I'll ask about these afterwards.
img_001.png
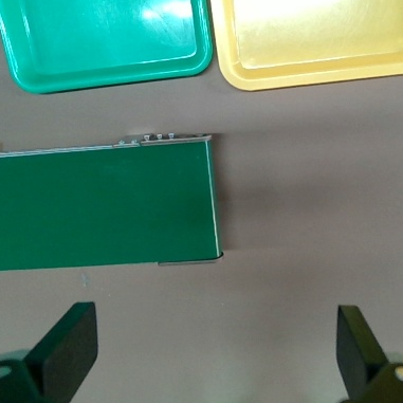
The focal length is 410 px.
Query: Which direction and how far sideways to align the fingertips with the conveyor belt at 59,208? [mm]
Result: left: 216
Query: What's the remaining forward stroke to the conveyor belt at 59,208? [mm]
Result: 336
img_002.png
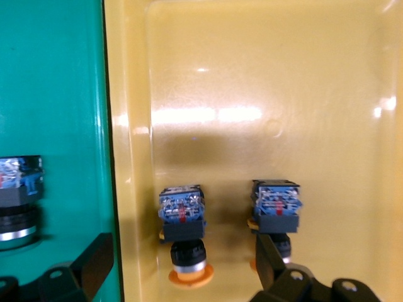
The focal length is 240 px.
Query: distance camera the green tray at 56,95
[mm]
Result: 210
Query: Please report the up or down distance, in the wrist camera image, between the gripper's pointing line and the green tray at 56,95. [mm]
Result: up: 104
